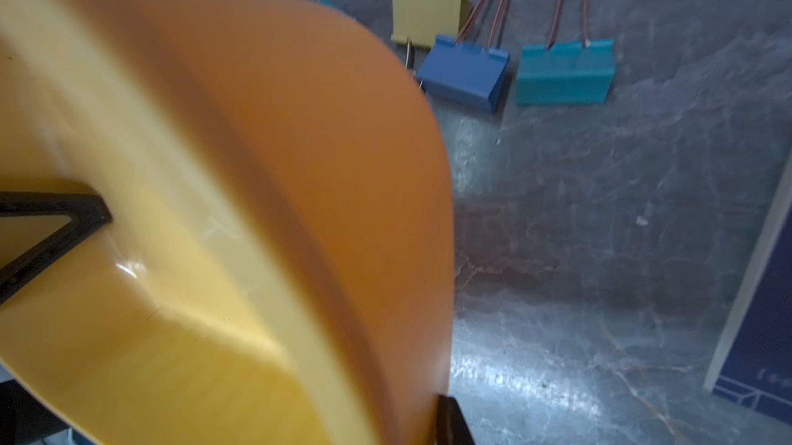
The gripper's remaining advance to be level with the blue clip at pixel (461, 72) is 15.5 cm.
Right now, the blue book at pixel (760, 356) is 18.0 cm from the gripper tips.
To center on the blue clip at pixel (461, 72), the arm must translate right.
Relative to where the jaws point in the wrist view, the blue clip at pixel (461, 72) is 9.1 cm up.
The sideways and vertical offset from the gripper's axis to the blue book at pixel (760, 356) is 17.0 cm right and 2.8 cm down.
